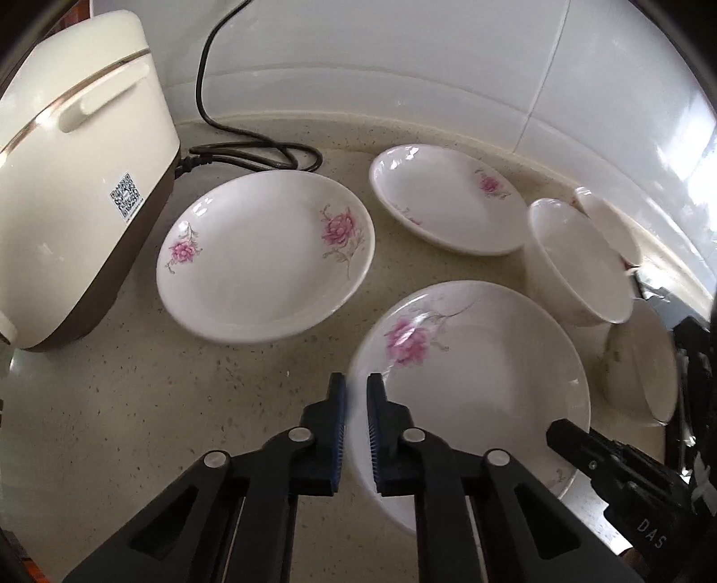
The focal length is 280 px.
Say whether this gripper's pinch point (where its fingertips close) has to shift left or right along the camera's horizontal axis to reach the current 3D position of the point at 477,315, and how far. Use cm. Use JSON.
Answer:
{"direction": "right", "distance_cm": 7.7}

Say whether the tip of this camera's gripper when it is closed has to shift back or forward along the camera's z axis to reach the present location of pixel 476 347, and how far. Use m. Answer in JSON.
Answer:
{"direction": "forward", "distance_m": 0.035}

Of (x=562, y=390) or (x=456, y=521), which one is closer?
(x=456, y=521)

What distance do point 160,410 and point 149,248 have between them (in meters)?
0.167

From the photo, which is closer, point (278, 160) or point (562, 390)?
point (562, 390)

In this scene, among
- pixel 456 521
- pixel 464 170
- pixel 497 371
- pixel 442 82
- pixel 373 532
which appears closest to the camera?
pixel 456 521

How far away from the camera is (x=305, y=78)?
8.32 inches

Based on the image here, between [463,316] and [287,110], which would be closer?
[463,316]

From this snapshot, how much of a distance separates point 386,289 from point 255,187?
0.460ft

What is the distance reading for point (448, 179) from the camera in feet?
0.928

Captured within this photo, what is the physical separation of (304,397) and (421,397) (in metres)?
0.074

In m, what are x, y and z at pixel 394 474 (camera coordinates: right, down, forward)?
(0.011, 0.047, 0.068)

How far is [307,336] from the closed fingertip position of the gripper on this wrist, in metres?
0.073

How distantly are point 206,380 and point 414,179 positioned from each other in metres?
0.276

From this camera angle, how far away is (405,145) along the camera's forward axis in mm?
265

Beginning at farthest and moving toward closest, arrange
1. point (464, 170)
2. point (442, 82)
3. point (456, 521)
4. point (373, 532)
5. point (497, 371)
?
point (464, 170) → point (442, 82) → point (497, 371) → point (373, 532) → point (456, 521)

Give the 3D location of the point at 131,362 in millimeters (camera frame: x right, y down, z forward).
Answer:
(-183, 45, 167)

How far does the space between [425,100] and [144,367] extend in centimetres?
36.3

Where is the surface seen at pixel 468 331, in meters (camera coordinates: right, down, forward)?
(0.072, 0.015, 0.165)

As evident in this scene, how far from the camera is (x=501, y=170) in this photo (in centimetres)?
28.2

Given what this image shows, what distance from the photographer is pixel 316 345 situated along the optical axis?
19.0 centimetres

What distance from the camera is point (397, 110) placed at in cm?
24.0

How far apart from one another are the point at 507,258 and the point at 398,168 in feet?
0.487

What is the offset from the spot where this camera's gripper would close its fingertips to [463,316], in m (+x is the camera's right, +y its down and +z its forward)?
(0.067, -0.029, 0.030)

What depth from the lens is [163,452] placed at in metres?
0.139

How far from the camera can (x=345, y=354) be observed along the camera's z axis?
189 mm

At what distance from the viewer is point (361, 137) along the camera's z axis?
0.271m
